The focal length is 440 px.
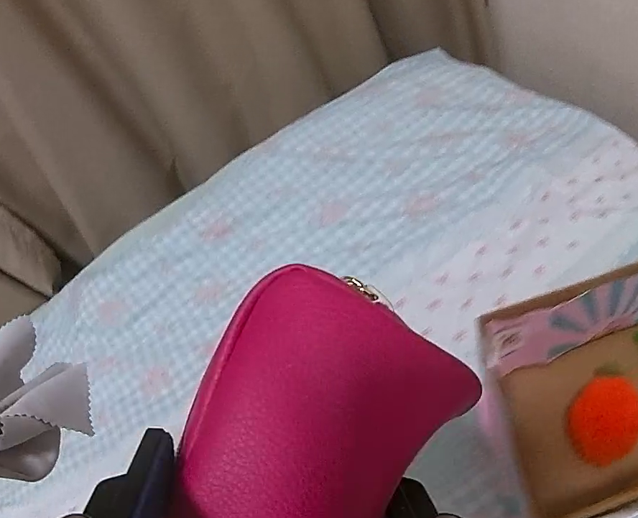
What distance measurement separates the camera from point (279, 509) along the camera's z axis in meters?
0.079

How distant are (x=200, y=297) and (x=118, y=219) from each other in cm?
33.2

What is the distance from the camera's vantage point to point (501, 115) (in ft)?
2.131

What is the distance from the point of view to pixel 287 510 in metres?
0.079

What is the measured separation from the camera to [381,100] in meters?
0.734

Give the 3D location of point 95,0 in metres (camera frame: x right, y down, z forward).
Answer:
(-0.338, -0.441, 0.565)

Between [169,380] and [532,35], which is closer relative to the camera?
[169,380]

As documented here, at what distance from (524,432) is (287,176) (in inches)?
19.37

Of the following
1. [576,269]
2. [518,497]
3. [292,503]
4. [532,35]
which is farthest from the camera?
[532,35]

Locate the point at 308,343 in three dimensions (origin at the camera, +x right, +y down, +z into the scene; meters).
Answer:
(-0.002, 0.018, 0.092)

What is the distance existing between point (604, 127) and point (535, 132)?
0.123m

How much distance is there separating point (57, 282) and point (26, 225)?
0.450 ft

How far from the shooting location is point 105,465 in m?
0.488

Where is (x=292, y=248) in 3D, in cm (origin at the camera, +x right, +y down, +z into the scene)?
(-3.5, -1.4, 60.5)

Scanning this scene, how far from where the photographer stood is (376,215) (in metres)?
0.596

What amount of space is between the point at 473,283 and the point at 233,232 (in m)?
0.350

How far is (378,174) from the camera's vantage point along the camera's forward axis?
25.13 inches

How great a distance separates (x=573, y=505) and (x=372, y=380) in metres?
0.347

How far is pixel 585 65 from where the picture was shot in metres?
0.701

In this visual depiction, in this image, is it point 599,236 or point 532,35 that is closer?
point 599,236

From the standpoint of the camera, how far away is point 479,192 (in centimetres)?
56.9

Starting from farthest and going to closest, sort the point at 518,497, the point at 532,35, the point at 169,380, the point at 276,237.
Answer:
the point at 532,35
the point at 276,237
the point at 169,380
the point at 518,497

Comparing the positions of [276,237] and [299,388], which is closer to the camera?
[299,388]
